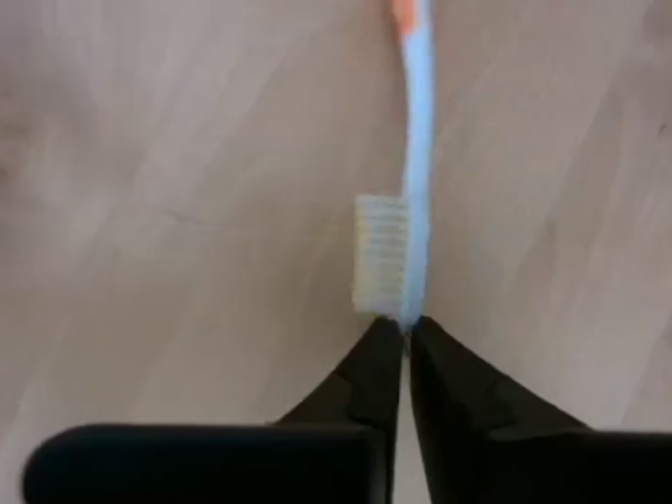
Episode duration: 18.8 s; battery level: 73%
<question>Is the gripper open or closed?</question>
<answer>The gripper looks closed, or very nearly so, with its fingertips together.</answer>
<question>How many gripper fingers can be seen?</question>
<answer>Two fingers</answer>
<question>Okay, pixel (x=646, y=185) versus pixel (x=426, y=325): which one's closer to the camera?</question>
<answer>pixel (x=426, y=325)</answer>
<question>What's the depth to the orange-handled toothbrush located at (x=412, y=167)? (Unit: centimetres) Round it. Number only.</question>
<answer>11</answer>
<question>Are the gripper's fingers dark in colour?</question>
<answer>Yes, the gripper's fingers are black or very dark.</answer>
<question>In this picture, how far from the camera is pixel (x=279, y=303)? (Unit: centimetres) Round it. Number only.</question>
<answer>11</answer>
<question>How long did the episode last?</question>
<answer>The episode lasted 18.8 s.</answer>
